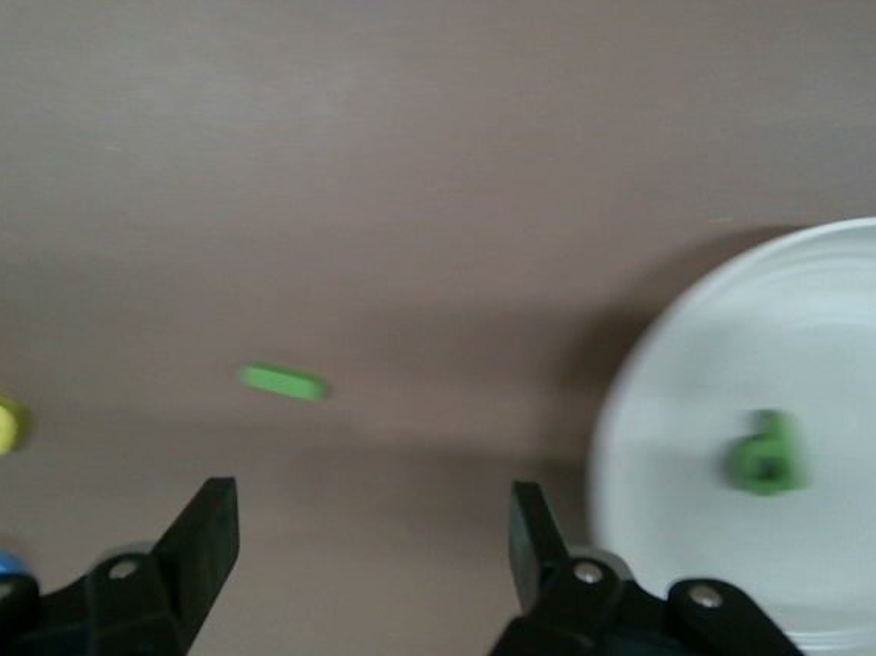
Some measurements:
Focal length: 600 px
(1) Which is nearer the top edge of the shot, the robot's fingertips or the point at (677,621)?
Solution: the robot's fingertips
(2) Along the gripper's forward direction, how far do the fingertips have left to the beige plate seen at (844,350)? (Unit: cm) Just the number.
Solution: 6.9
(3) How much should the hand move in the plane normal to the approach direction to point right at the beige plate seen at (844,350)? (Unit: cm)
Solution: 17.9 right / 2.8 up
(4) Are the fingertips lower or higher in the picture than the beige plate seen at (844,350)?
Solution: lower
